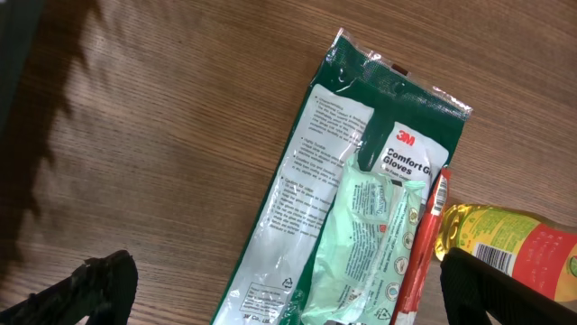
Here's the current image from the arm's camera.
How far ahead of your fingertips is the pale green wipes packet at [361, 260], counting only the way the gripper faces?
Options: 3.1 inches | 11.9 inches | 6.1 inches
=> 3.1 inches
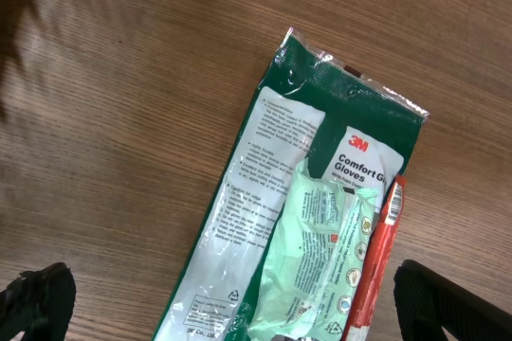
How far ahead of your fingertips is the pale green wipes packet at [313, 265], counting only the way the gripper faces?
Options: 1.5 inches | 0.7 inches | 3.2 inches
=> 3.2 inches
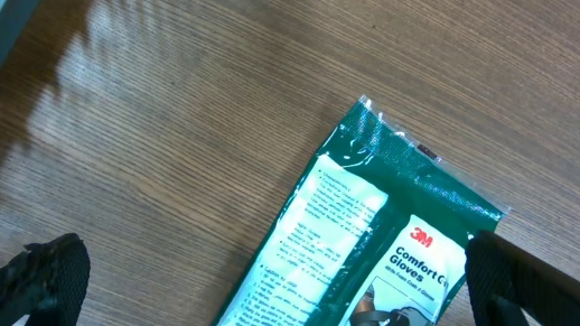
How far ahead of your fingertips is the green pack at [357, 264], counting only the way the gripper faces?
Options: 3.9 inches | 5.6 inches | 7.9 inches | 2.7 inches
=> 3.9 inches
